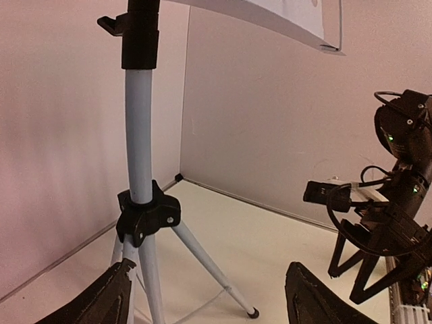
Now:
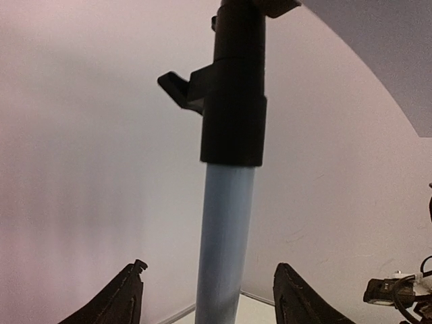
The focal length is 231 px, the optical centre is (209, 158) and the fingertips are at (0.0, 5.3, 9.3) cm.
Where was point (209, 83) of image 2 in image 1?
[126, 23]
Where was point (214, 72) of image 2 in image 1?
[128, 17]
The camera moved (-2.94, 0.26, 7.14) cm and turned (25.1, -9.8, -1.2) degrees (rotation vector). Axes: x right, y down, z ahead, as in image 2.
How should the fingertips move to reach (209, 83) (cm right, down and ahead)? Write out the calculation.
In image 1: (126, 23)
Lens distortion: too large to triangulate
Depth ~ 8.5 cm
Right of the camera = (x - centre x) * depth / focal length = (209 - 209) * 8.5 / 231 = 0.0 cm
Down from the camera = (y - centre y) * depth / focal length = (83 - 158) * 8.5 / 231 = -2.8 cm
Offset = (right, down, depth) - fingertips = (0.0, -2.8, 8.5) - (0.0, 5.3, 9.3) = (0.0, -8.1, -0.8) cm
Would closing now pinch that exact spot? no
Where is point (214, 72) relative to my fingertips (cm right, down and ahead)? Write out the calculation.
In image 1: (128, 17)
Lens distortion: too large to triangulate
Depth ~ 8.3 cm
Right of the camera = (x - centre x) * depth / focal length = (214 - 209) * 8.3 / 231 = 0.2 cm
Down from the camera = (y - centre y) * depth / focal length = (72 - 158) * 8.3 / 231 = -3.1 cm
Offset = (right, down, depth) - fingertips = (0.2, -3.1, 8.3) - (0.0, 5.3, 9.3) = (0.2, -8.4, -1.0) cm
Would closing now pinch that exact spot? no
